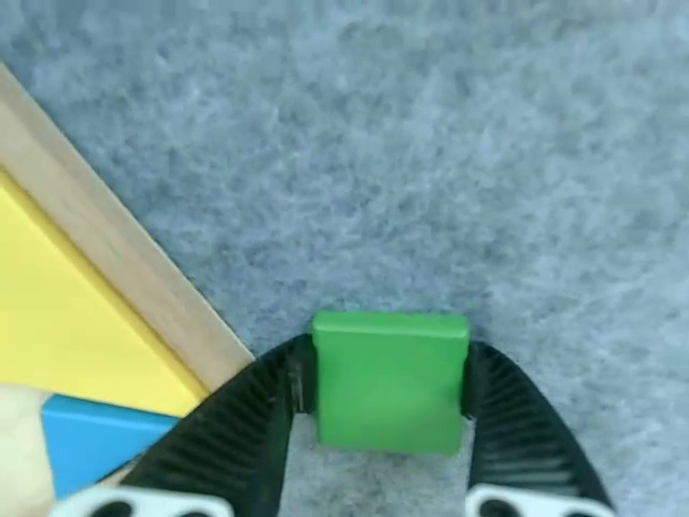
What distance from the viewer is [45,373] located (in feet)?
0.367

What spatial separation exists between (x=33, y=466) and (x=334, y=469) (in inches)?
3.33

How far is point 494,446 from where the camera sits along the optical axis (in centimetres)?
8.5

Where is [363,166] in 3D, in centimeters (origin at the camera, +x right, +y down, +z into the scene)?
(0.1, -1.8, 9.7)

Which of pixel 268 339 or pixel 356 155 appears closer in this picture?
pixel 356 155

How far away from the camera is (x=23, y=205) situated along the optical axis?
0.094 metres

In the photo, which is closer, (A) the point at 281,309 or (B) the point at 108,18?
(B) the point at 108,18

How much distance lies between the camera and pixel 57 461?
0.408 feet

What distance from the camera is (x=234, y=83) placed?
0.300ft

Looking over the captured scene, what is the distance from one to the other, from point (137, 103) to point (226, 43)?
0.021 metres

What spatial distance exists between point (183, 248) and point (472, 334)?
0.068 m

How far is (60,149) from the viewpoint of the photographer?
97 mm

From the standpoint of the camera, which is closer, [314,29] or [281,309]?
[314,29]

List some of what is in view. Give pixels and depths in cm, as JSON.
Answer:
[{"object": "green square", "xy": [390, 380], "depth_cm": 11.0}]

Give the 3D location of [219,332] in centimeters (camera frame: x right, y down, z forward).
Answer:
(-3.2, 1.7, 11.3)

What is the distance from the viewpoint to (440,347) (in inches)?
4.15

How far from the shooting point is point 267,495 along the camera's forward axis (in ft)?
0.276

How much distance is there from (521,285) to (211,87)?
0.076 m
